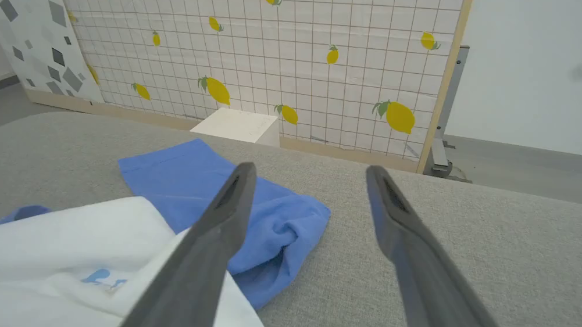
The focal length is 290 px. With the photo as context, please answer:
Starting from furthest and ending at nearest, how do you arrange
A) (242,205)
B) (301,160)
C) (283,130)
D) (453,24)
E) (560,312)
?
1. (283,130)
2. (453,24)
3. (301,160)
4. (560,312)
5. (242,205)

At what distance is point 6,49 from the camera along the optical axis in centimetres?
120.3

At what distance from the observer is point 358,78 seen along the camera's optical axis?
2.511 feet

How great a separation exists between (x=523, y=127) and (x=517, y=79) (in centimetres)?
16.7

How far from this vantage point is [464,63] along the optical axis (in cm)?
80.4

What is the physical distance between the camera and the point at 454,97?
0.879 metres

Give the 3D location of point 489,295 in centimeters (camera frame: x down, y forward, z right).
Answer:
(9.7, 20.5, 14.4)

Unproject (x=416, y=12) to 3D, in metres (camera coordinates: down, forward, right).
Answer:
(-0.351, 0.629, 0.291)

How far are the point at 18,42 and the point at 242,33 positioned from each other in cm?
106.4

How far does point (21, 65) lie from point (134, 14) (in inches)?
30.48

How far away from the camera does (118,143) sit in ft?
1.293

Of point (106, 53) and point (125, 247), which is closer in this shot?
point (125, 247)

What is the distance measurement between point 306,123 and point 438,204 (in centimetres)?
64.7

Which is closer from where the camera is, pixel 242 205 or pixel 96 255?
pixel 242 205

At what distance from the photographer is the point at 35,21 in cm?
104.7

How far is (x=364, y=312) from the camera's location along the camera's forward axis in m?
0.199

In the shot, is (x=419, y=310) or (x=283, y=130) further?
(x=283, y=130)

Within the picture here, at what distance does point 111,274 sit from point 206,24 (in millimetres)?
796

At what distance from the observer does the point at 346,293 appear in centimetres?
21.1

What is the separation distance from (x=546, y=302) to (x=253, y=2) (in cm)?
81.7

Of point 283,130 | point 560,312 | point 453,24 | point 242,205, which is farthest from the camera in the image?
point 283,130

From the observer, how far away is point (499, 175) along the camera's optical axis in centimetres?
89.1

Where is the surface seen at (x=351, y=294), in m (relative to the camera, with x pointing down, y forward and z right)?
(0.094, 0.210, 0.044)
